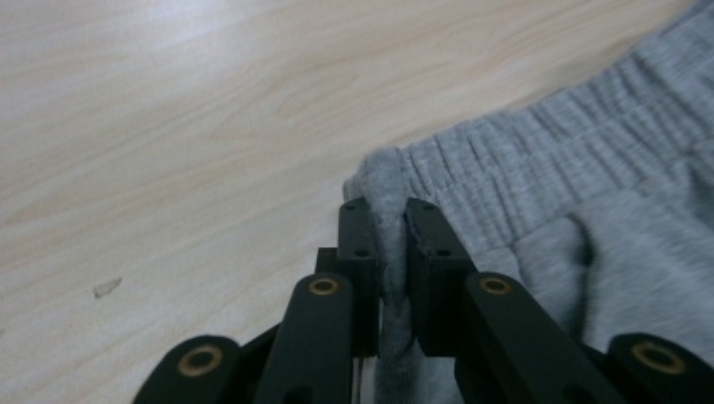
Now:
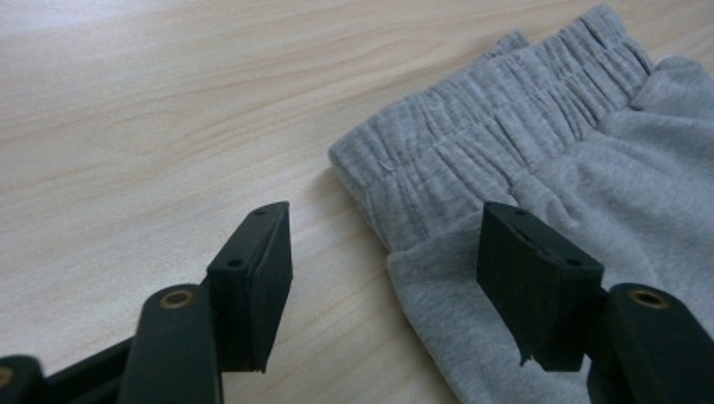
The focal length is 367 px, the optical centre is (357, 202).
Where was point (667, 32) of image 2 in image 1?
out of view
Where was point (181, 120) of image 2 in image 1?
[489, 34]
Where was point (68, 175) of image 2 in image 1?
[425, 75]
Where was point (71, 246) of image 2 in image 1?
[441, 123]
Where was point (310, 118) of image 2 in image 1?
[587, 29]
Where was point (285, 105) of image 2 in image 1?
[564, 20]
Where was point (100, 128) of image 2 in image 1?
[436, 42]
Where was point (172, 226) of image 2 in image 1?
[505, 110]
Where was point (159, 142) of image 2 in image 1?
[478, 51]
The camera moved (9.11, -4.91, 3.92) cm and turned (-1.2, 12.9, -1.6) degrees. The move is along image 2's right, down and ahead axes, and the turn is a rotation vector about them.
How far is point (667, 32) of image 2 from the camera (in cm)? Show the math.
Match in image 1: out of view, so can't triangulate
Estimated depth ≈ 25.8 cm
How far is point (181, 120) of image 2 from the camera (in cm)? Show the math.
Match in image 1: (489, 34)
Lens distortion: small
With the camera's turn undone = (489, 34) rotated by (1.2, -12.9, 1.6) degrees = (407, 36)
Disparity in x = 407 - 181 = 226 px
Pixels from centre = 407 - 357 = 50 px
Depth = (focal length · move right - pixels from centre · move ahead) / disparity = (367 · 9.11 - 50 · 3.92) / 226 = (3343.37 - 196) / 226 = 3147.37 / 226 = 13.9 cm
